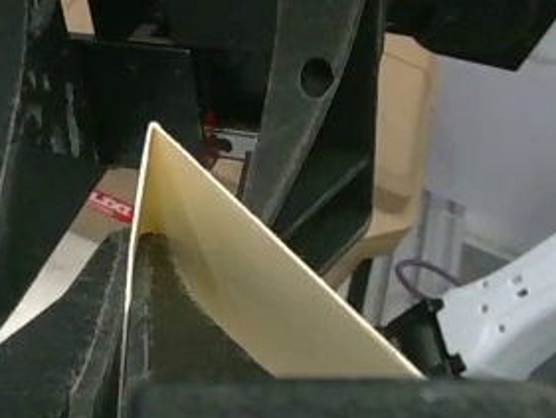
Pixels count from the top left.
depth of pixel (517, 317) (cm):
53.3
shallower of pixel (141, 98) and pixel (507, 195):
pixel (141, 98)
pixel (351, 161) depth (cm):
22.1
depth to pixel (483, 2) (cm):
28.2
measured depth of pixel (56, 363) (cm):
8.3
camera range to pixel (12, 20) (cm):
20.2
